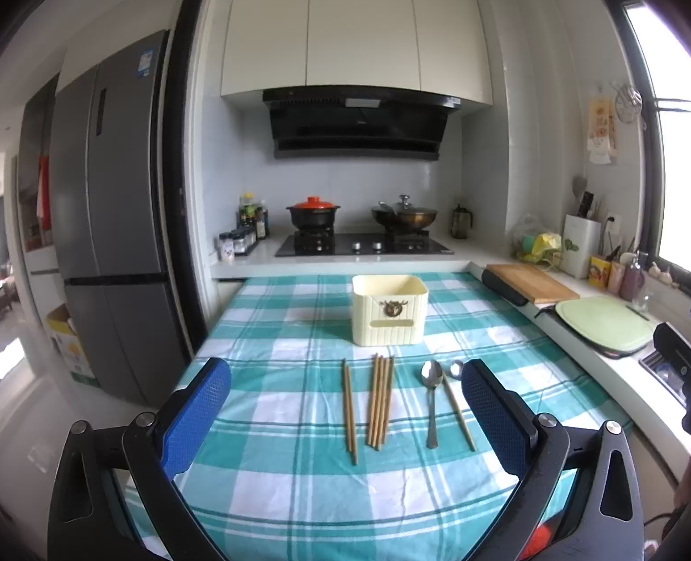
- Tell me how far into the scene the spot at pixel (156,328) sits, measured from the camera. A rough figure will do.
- approx. 99 cm
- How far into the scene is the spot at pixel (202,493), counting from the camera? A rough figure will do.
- approx. 25 cm
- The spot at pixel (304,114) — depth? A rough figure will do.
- approx. 115 cm
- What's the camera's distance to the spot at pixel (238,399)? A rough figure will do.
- approx. 44 cm
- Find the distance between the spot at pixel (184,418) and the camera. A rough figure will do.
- approx. 7 cm
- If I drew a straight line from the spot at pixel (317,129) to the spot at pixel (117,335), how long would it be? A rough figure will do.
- approx. 144 cm
